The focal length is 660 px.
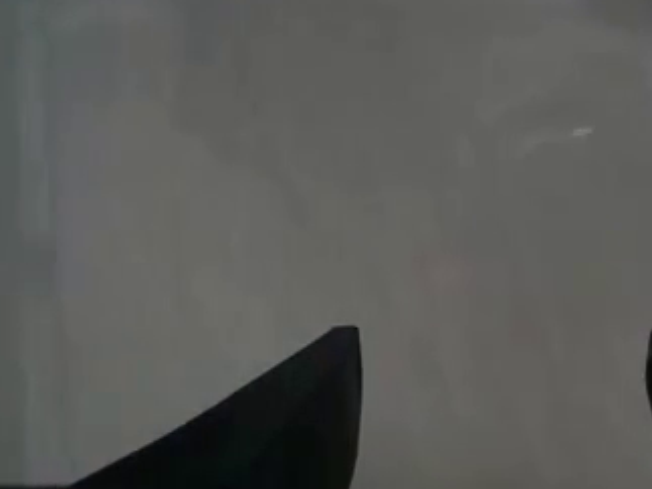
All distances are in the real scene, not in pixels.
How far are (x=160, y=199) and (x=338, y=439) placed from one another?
9.5 cm

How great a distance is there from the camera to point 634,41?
20.6 centimetres

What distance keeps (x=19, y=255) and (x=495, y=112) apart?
126mm

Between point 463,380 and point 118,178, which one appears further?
point 118,178

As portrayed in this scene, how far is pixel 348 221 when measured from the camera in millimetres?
167

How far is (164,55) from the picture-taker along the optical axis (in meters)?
0.193

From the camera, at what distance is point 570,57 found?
20.0cm

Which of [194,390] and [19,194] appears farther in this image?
[19,194]

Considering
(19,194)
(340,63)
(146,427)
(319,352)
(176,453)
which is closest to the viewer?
(176,453)

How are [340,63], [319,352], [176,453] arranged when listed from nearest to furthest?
1. [176,453]
2. [319,352]
3. [340,63]

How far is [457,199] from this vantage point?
0.171 m

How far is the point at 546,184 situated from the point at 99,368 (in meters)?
0.118

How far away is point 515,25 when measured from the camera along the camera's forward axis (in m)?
0.206

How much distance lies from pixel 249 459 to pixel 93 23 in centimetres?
16.6

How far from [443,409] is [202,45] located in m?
0.122

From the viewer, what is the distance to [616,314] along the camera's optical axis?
0.155 meters

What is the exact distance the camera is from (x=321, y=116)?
0.603ft

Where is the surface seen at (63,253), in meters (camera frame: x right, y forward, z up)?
(-0.058, 0.161, -0.002)

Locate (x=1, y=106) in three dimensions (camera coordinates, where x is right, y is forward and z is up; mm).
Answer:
(-80, 181, 35)

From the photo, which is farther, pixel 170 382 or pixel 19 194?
pixel 19 194

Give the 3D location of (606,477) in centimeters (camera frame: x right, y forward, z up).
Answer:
(6.1, 13.5, -5.1)

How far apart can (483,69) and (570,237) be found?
6.2cm

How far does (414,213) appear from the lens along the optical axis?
0.169 m
